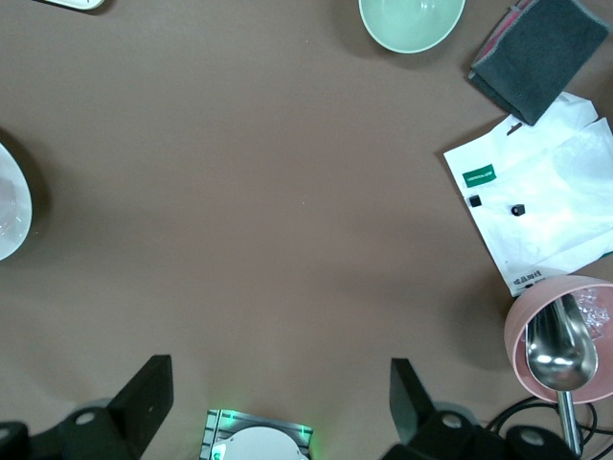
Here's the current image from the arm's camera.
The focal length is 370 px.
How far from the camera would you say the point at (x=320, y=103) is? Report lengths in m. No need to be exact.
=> 0.50
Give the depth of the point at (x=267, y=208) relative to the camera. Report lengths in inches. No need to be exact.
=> 22
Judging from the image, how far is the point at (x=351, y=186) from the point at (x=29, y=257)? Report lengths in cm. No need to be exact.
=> 51
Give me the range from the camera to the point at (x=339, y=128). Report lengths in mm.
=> 510
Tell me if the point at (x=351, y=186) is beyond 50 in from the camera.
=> No.
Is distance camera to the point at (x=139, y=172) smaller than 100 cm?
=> Yes.
